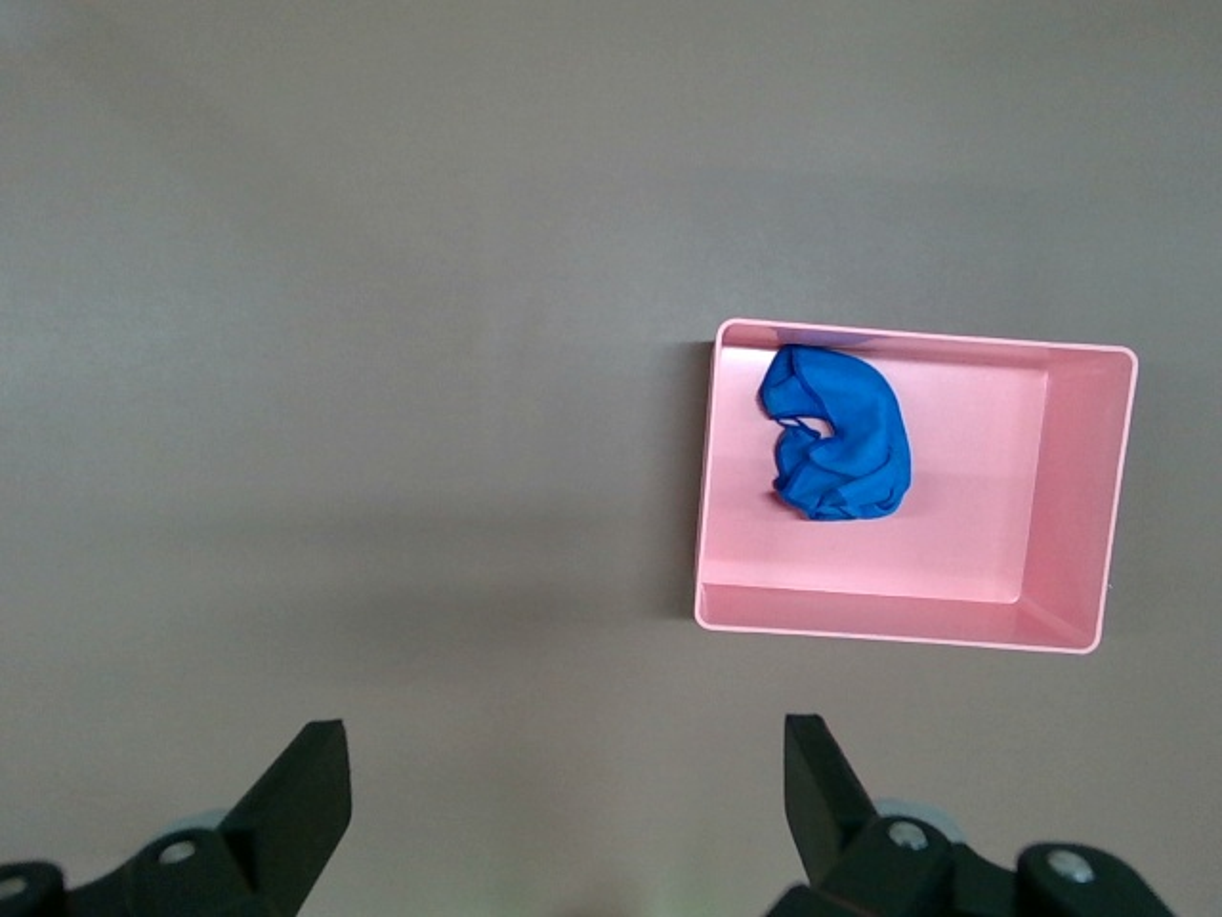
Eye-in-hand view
width of the blue trash wad in scene - 10.7 cm
the blue trash wad major axis length - 14.9 cm
the blue trash wad depth estimate - 64.4 cm
d(the blue trash wad located at x=837, y=442, the pink bin located at x=1070, y=499) - 20.1 cm
camera depth of the pink bin - 62.3 cm
